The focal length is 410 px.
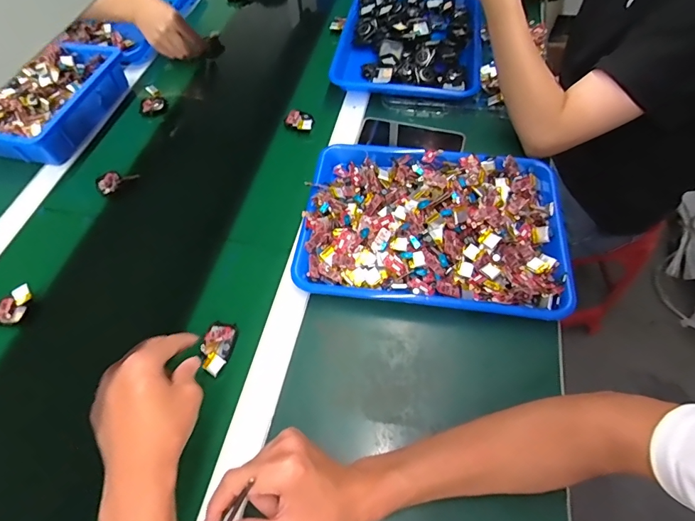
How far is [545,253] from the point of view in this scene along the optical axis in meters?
0.502

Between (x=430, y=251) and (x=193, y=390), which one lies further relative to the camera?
(x=430, y=251)

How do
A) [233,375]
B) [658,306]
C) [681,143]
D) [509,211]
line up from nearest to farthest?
[233,375]
[509,211]
[681,143]
[658,306]

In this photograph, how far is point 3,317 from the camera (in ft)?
1.642

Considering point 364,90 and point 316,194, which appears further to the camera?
point 364,90

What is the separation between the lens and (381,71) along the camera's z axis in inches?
27.11

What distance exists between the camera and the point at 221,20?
0.934m

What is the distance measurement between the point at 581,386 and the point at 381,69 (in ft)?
3.468

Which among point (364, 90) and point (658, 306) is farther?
point (658, 306)

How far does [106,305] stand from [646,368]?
1.315 meters

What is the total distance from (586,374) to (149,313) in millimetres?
1179

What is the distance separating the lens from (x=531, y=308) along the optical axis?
17.95 inches

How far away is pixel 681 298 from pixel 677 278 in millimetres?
77

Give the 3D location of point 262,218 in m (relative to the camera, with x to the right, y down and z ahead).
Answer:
(-0.120, -0.060, 0.576)

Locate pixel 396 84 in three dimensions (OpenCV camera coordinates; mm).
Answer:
(79, -287, 665)

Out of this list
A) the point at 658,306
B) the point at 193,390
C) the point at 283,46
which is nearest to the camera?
the point at 193,390

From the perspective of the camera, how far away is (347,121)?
67.2 centimetres

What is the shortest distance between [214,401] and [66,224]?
1.160 feet

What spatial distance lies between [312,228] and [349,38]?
43.4cm

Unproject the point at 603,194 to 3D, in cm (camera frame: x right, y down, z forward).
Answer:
(45.1, -11.6, 71.7)

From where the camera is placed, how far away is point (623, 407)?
1.169 feet

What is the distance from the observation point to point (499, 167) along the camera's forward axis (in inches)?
22.38

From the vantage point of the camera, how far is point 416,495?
0.351m
